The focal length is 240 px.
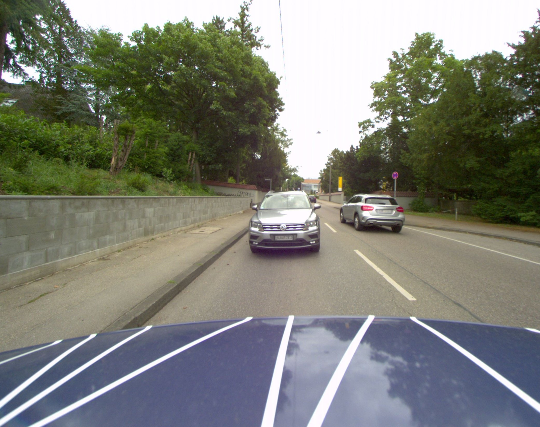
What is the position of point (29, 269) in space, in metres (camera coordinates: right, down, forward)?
(-3.54, 0.81, 3.95)

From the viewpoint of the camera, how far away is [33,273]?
13.1 feet

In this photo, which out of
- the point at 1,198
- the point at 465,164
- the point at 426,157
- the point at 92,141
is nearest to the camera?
the point at 1,198

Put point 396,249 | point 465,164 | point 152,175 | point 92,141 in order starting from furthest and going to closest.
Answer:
point 465,164 > point 152,175 > point 92,141 > point 396,249

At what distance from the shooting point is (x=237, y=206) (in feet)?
56.8

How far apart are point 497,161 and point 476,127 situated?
8.67 ft

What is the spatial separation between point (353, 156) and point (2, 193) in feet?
86.5

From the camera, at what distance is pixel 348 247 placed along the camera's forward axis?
703 centimetres

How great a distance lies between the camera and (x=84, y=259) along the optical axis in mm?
4894

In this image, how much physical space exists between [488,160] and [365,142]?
10.5 m

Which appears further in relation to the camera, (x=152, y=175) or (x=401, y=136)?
(x=401, y=136)

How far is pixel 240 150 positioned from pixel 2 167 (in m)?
16.3

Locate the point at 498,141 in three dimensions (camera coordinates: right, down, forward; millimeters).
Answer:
(12241, -3794, 11310)

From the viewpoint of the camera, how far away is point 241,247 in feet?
25.4

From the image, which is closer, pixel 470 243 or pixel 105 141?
pixel 470 243

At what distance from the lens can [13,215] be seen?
3678 millimetres

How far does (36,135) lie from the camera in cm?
776

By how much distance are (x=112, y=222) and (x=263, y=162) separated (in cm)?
2305

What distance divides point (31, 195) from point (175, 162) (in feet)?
28.6

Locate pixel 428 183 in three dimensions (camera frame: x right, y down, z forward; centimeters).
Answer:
(1637, -306, 2276)

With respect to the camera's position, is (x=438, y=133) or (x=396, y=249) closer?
(x=396, y=249)

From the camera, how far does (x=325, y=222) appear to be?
1311 cm

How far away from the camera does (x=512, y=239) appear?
821cm
